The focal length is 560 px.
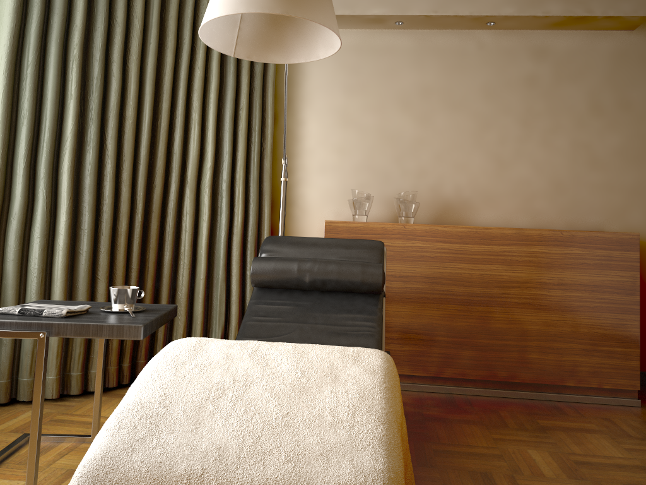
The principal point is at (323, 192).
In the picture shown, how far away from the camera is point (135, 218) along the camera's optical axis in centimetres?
288

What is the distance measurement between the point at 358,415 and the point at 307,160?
8.35 feet

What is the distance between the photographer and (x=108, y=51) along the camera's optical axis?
2823 mm

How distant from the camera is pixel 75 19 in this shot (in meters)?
2.69

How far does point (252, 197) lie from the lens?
3294 millimetres

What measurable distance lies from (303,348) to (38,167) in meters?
1.78

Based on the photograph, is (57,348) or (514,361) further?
(514,361)

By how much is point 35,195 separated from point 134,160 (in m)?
0.53

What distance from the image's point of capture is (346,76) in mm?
3622

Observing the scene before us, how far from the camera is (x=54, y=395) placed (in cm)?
252

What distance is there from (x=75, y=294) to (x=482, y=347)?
2082mm

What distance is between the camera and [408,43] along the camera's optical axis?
3.60 meters

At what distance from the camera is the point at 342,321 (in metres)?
2.23

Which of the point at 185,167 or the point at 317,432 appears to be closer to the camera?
the point at 317,432

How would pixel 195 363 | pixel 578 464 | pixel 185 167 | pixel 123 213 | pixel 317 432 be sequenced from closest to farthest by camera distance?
1. pixel 317 432
2. pixel 195 363
3. pixel 578 464
4. pixel 123 213
5. pixel 185 167

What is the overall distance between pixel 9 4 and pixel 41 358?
5.65ft

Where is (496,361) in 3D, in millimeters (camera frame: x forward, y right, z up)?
(2957, 922, -897)

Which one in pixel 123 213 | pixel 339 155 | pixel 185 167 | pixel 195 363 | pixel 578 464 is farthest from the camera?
pixel 339 155

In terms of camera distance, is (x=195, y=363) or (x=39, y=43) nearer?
(x=195, y=363)

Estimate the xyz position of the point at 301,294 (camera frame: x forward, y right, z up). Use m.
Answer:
(2.39, -0.09, -0.44)

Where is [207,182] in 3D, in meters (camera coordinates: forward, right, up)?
(3.14, -0.65, 0.06)

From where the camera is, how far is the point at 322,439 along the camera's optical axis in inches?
42.7

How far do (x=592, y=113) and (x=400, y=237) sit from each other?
4.91 feet
